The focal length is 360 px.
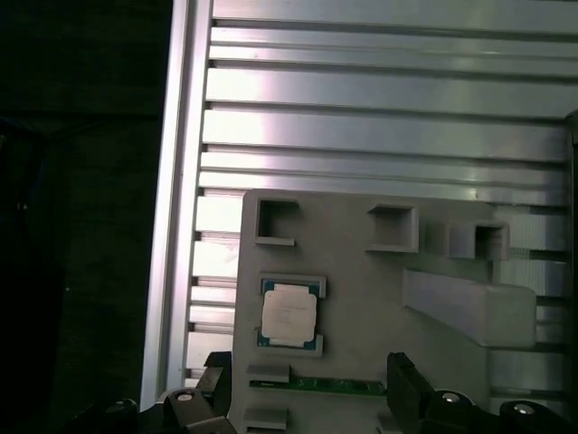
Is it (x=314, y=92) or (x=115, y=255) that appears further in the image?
(x=115, y=255)

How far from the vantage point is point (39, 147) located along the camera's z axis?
109.1 cm

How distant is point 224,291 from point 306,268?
0.245 feet

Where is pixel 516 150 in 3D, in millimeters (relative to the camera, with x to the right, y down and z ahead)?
(204, -59, 320)

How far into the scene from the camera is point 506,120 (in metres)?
0.33

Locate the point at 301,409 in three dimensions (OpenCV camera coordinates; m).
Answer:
(0.011, 0.161, 0.298)

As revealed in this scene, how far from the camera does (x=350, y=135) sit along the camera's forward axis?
32.5 cm

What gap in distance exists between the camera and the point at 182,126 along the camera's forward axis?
0.33m

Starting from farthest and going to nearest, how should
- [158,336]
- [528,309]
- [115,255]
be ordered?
1. [115,255]
2. [158,336]
3. [528,309]

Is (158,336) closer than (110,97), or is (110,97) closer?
(158,336)

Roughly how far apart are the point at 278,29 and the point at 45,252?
1184mm

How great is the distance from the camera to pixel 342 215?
312 mm

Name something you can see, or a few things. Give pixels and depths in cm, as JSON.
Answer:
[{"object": "cpu", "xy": [289, 313], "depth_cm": 29.0}, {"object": "grey fixture block", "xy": [361, 272], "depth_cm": 30.7}]

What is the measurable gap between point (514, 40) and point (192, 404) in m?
0.39

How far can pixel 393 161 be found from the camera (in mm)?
323

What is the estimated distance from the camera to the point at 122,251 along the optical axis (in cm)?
116.4

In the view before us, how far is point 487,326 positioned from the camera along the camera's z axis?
0.545 feet

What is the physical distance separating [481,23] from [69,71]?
1.33 meters
